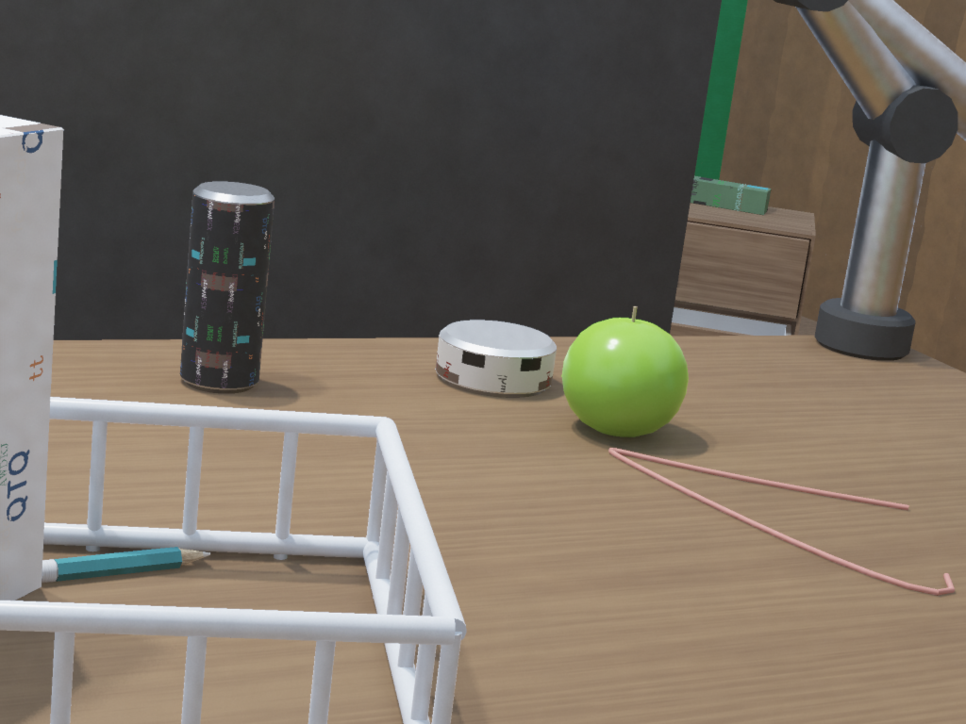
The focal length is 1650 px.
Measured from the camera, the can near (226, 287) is 1.069 m away.
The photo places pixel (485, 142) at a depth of 1.659 m.
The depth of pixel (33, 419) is 0.744 m.
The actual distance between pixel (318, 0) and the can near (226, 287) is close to 0.556 m.
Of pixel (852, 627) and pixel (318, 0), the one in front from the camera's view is pixel (852, 627).
